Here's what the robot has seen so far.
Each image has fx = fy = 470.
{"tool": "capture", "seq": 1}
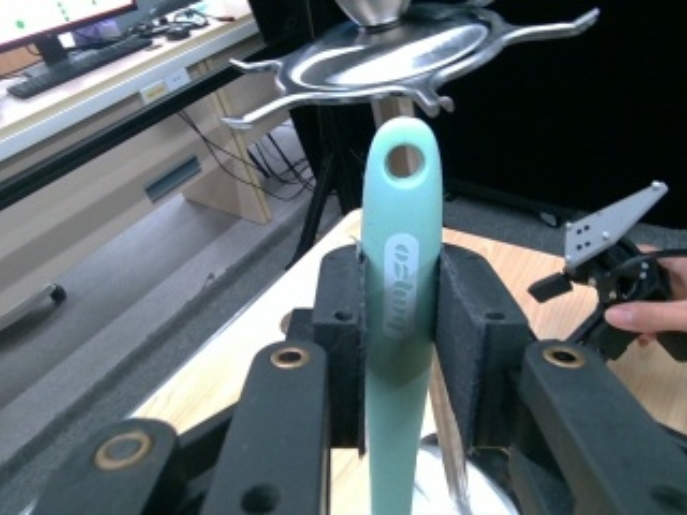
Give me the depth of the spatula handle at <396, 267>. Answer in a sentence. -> The spatula handle at <396, 267> lies at roughly 0.10 m from the camera.
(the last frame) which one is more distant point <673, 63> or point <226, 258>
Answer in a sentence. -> Between point <673, 63> and point <226, 258>, the greater distance from the camera belongs to point <226, 258>.
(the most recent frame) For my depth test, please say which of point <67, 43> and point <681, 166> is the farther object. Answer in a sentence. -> Of point <67, 43> and point <681, 166>, the camera is farther from point <67, 43>.
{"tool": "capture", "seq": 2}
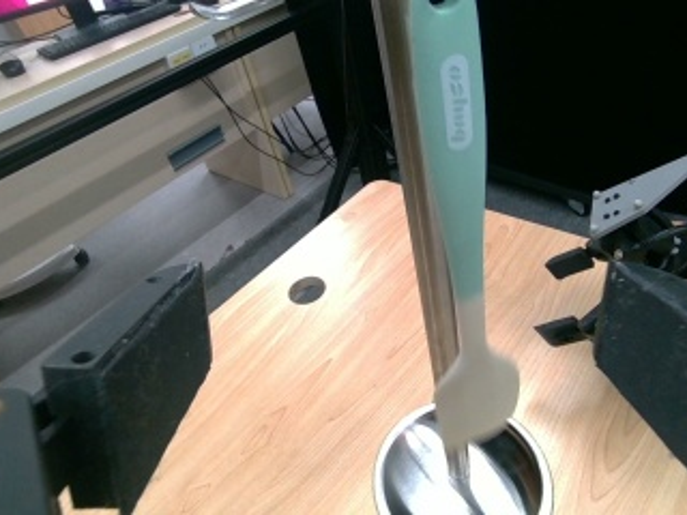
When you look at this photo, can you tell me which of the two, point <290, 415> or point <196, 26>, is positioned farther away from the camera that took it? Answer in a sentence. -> Checking point <290, 415> against point <196, 26>, the farther from the camera turns out to be point <196, 26>.
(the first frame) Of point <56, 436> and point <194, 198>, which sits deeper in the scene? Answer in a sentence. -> Of the two, point <56, 436> and point <194, 198>, the farther is point <194, 198>.
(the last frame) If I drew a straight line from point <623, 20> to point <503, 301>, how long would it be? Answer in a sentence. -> Measured point to point, point <623, 20> and point <503, 301> are 1.00 m apart.
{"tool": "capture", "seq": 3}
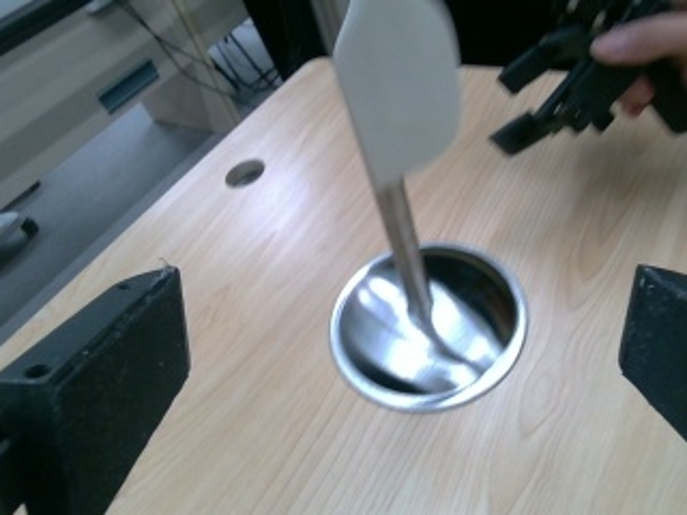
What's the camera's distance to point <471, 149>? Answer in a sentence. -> Point <471, 149> has a depth from the camera of 0.46 m.
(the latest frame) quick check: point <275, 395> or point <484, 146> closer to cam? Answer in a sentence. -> Checking point <275, 395> against point <484, 146>, the one with less depth is point <275, 395>.
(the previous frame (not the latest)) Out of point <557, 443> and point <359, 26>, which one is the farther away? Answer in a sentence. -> Comparing how far point <557, 443> and point <359, 26> are from the camera, the farther is point <359, 26>.
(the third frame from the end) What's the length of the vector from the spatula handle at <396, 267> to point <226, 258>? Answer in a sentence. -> The 3D distance between the spatula handle at <396, 267> and point <226, 258> comes to 1.79 m.
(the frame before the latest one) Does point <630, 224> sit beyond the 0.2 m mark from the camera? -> yep
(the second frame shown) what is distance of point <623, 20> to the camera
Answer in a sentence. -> The distance from the camera to point <623, 20> comes out to 1.12 m.
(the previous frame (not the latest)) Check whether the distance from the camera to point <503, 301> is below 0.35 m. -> nope
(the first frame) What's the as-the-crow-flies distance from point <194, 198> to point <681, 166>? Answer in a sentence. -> The distance of point <194, 198> from point <681, 166> is about 1.87 m.
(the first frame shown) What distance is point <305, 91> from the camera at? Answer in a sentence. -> Measured from the camera, point <305, 91> is 0.15 m away.
